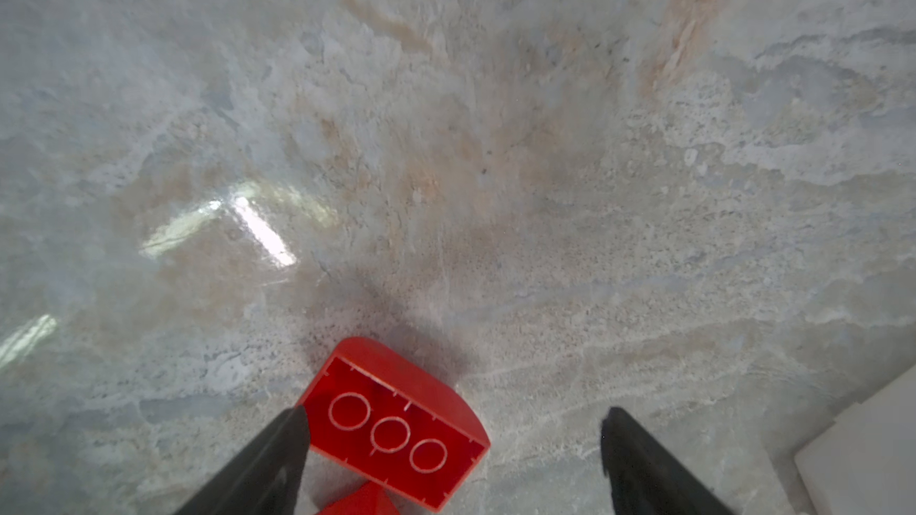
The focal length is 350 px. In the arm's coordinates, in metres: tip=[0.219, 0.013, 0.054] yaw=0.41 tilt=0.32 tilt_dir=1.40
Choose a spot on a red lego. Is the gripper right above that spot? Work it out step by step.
Red lego: at (389, 421)
Spot straight below the gripper: (436, 337)
Offset right in the picture ≈ -0.019 m
Offset up in the picture ≈ -0.018 m
Picture right, in the arm's axes = (cos(yaw), sin(yaw)) = (cos(0.41), sin(0.41)) = (0.917, 0.399)
Picture up, in the arm's axes = (-sin(yaw), cos(yaw)) = (-0.399, 0.917)
Move = offset right × picture right + offset up × picture up = -0.019 × (0.917, 0.399) + (-0.018) × (-0.399, 0.917) = (-0.010, -0.024) m
New position = tip + move = (0.219, 0.013) + (-0.010, -0.024) = (0.209, -0.011) m
Length of the move = √((-0.010)² + (-0.024)²) = 0.026 m
Lined up (within 0.02 m)? 0.026 ≥ 0.02, so no
